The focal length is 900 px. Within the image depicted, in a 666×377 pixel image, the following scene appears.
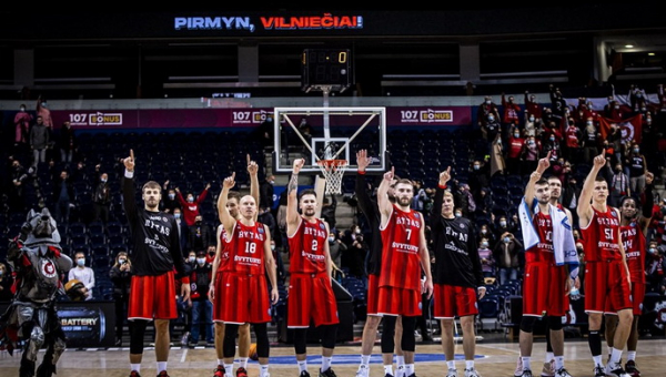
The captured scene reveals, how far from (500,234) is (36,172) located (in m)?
13.8

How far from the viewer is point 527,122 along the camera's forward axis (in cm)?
2691

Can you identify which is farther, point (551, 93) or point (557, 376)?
point (551, 93)

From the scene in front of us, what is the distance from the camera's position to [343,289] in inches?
639

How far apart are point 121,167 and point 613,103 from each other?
15728mm

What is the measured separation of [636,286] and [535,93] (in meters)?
19.7

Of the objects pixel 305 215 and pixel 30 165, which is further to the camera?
pixel 30 165

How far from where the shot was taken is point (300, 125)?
2328 centimetres

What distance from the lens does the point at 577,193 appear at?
2417 centimetres

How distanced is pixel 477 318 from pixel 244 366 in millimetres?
11251

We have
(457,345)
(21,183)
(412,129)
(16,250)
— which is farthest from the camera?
(412,129)

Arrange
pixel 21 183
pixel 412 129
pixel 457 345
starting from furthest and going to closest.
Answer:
1. pixel 412 129
2. pixel 21 183
3. pixel 457 345

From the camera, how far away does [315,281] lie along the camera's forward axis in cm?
1109

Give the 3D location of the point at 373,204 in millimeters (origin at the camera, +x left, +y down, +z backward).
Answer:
(-516, 205, -11453)

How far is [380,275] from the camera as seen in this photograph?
11.0 metres

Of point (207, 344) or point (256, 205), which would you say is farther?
point (207, 344)

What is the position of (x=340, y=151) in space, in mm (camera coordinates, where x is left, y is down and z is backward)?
(-148, -765, -18516)

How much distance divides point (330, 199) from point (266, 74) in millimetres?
12495

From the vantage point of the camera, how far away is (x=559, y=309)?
11.0 meters

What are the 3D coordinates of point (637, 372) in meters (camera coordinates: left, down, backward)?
(-3.83, 2.31, -11.31)

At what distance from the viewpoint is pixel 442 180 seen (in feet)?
35.4

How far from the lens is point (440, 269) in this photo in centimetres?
1124

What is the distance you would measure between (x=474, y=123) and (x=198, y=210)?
11.2m
